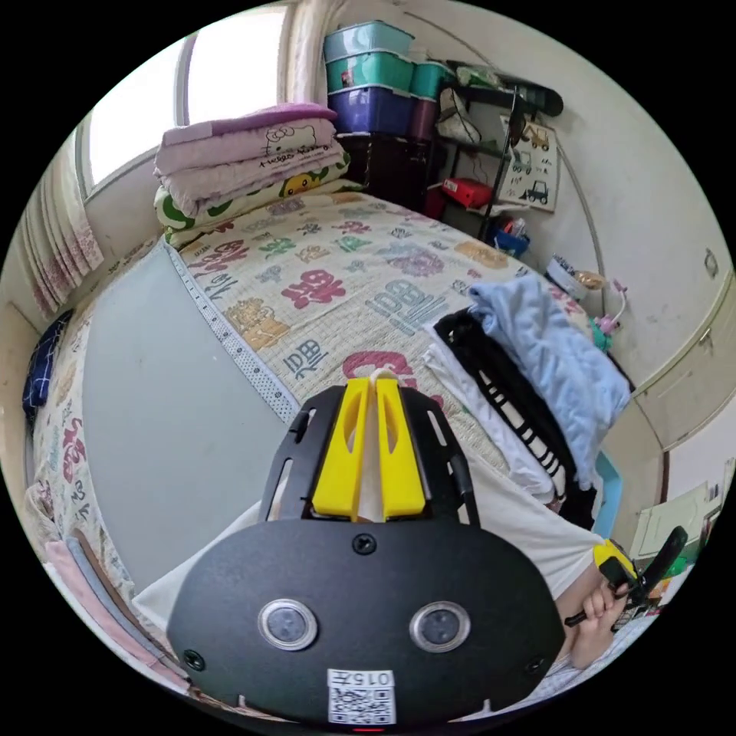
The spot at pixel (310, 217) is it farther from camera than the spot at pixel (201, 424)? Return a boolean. True
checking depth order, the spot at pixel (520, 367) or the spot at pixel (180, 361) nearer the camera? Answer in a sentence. Measured from the camera, the closer of the spot at pixel (520, 367) and the spot at pixel (180, 361) is the spot at pixel (520, 367).
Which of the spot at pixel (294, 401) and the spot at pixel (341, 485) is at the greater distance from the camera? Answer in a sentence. Comparing how far the spot at pixel (294, 401) and the spot at pixel (341, 485) are from the camera, the farther is the spot at pixel (294, 401).
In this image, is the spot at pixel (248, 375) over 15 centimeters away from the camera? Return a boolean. True
